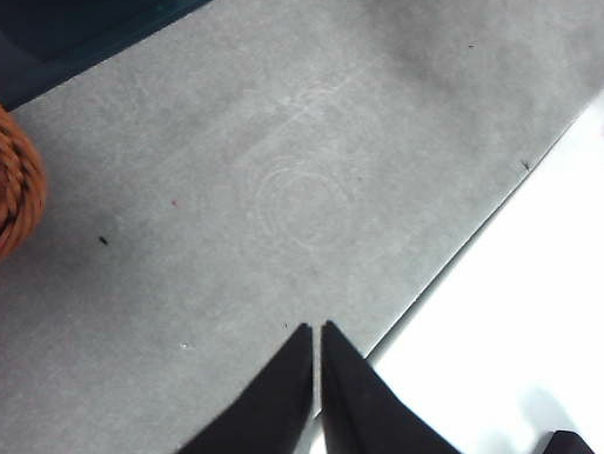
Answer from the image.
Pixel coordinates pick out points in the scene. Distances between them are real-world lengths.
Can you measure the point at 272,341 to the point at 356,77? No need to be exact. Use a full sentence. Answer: A straight line from the point at 272,341 to the point at 356,77 would be 20 centimetres long.
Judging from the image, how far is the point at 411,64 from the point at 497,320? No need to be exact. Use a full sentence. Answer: The segment joining the point at 411,64 and the point at 497,320 has a length of 20 centimetres.
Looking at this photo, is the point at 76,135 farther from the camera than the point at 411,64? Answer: nope
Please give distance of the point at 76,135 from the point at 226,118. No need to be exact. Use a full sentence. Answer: Measured in 3D, the distance from the point at 76,135 to the point at 226,118 is 9 centimetres.
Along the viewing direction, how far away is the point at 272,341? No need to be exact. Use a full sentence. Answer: The distance from the camera to the point at 272,341 is 32 centimetres.
